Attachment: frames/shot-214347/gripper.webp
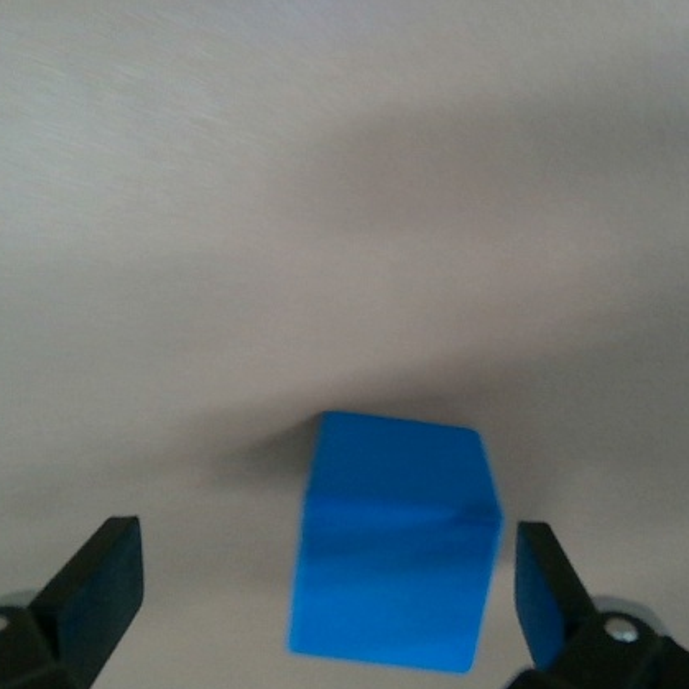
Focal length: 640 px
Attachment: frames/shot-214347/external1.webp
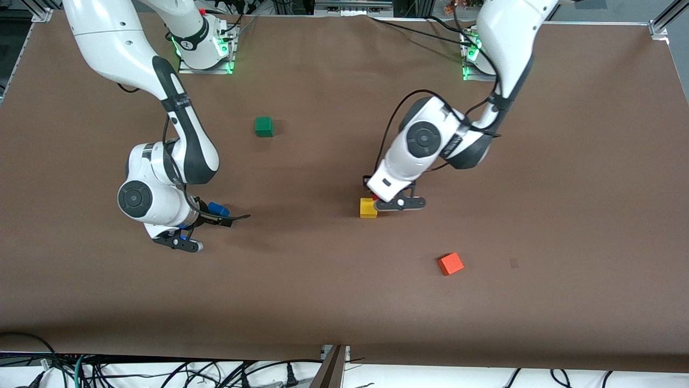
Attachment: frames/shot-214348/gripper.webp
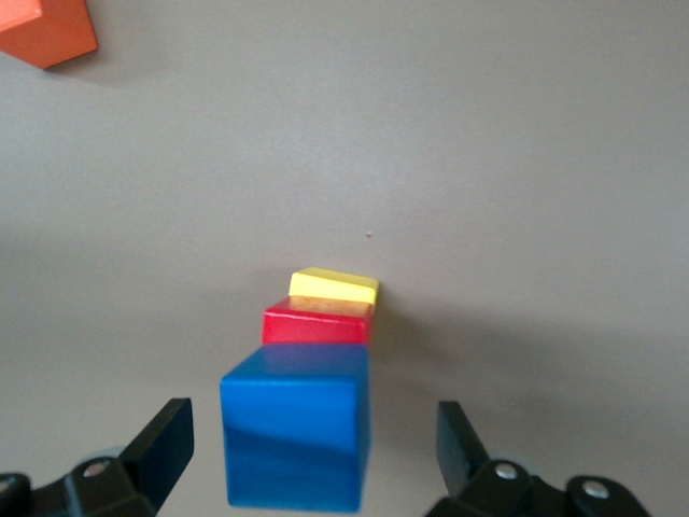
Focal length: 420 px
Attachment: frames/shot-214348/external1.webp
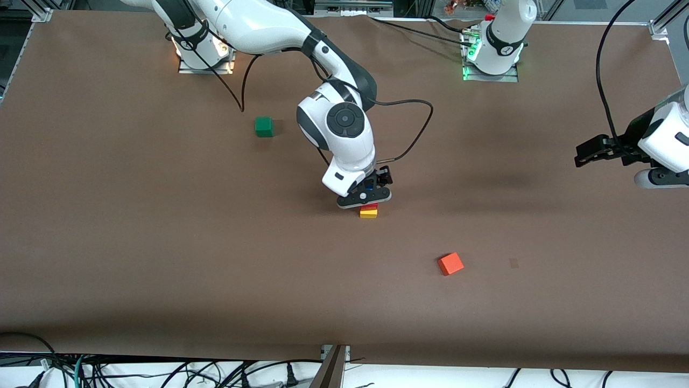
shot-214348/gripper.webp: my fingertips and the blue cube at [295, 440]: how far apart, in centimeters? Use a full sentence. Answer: The blue cube at [295, 440] sits 2.9cm from the gripper's fingertips.
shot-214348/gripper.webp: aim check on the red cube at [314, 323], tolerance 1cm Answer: no
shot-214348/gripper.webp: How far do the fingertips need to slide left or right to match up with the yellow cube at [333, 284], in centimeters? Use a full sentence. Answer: Taken left-right from the claw, the yellow cube at [333, 284] is located 0.3cm to the right.
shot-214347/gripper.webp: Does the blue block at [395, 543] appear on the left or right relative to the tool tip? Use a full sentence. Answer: To grasp the blue block at [395, 543], the jaws have to slide right.
